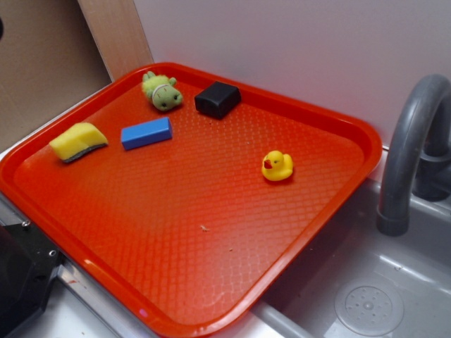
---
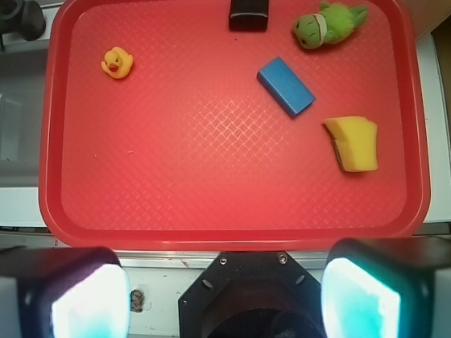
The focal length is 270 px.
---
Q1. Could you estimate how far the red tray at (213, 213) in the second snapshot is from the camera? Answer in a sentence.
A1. The red tray at (213, 213) in the second snapshot lies at roughly 28.4 cm from the camera.

